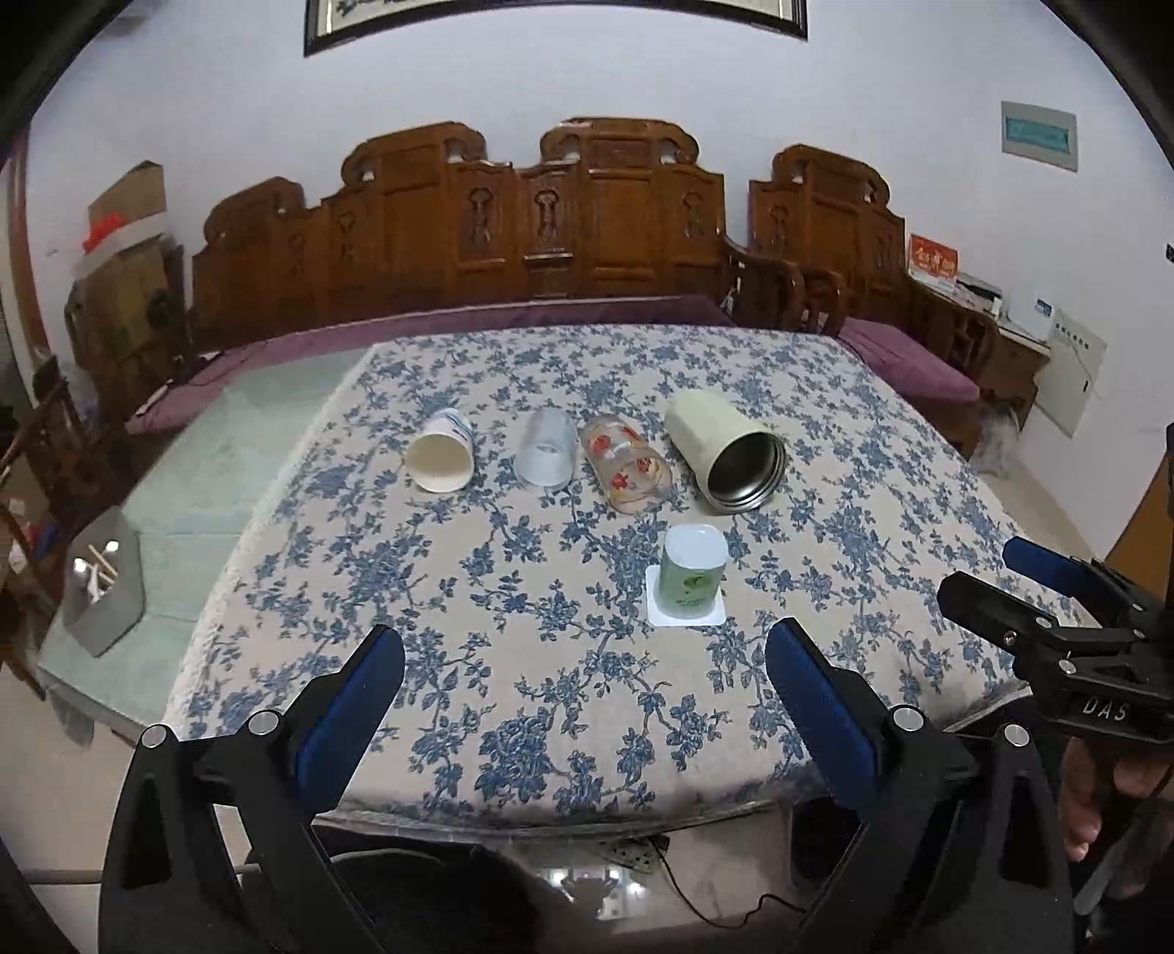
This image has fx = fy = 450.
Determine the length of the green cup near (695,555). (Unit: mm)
73

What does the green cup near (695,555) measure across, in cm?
4.5

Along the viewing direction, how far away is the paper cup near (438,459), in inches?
17.4

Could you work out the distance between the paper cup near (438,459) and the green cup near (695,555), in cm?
27.4

